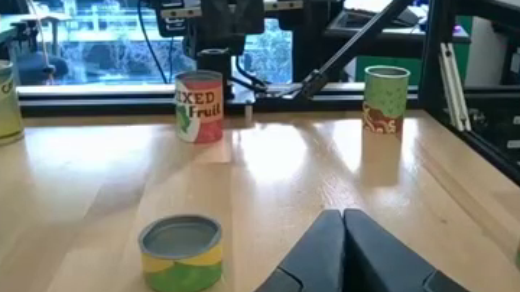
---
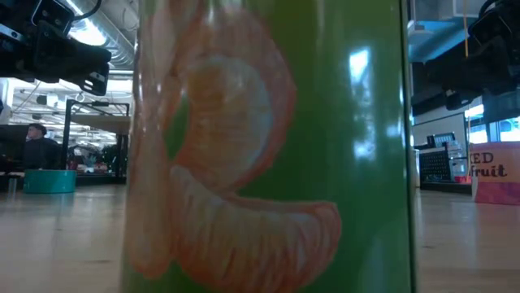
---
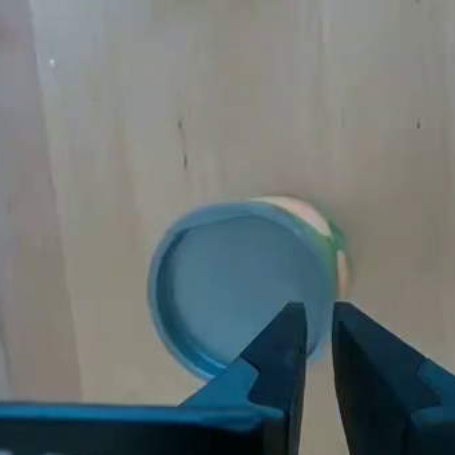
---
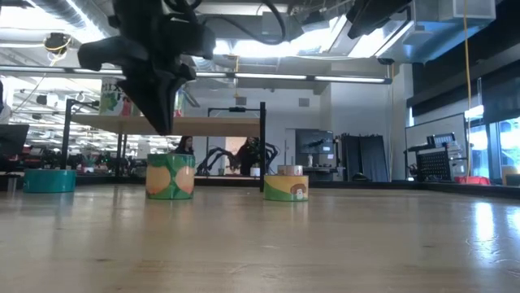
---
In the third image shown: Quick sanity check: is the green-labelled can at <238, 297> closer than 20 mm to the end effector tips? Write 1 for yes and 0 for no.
0

